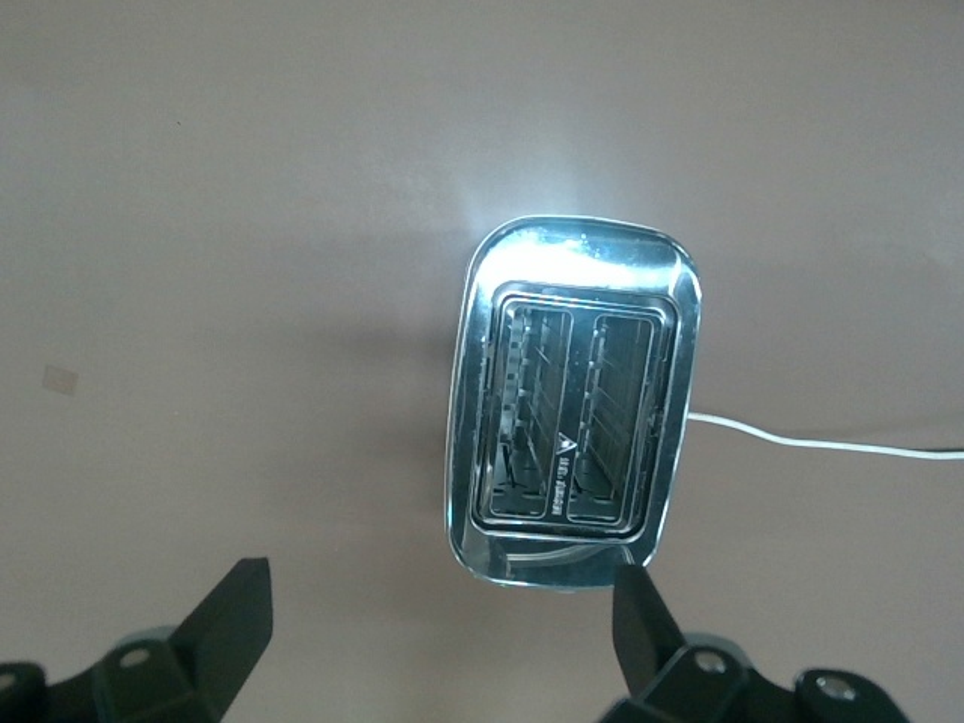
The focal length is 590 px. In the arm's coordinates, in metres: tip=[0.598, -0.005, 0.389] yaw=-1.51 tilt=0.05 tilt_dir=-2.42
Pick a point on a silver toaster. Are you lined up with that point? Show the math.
Silver toaster: pixel (571, 401)
Spot straight below the gripper: (455, 404)
Error right in the picture ~ 0.076 m
Error up in the picture ~ 0.000 m
Picture right, in the arm's axes = (cos(yaw), sin(yaw)) = (cos(-1.51), sin(-1.51)) = (0.061, -0.998)
Picture up, in the arm's axes = (-sin(yaw), cos(yaw)) = (0.998, 0.061)
Move = error right * picture right + error up * picture up = 0.076 * (0.061, -0.998) + 0.000 * (0.998, 0.061) = (0.005, -0.076) m
Target = tip + move = (0.598, -0.005) + (0.005, -0.076) = (0.603, -0.081) m
Length of the move = sqrt(0.005**2 + (-0.076)**2) = 0.076 m
Lined up (within 0.02 m)? 0.076 >= 0.02, so no
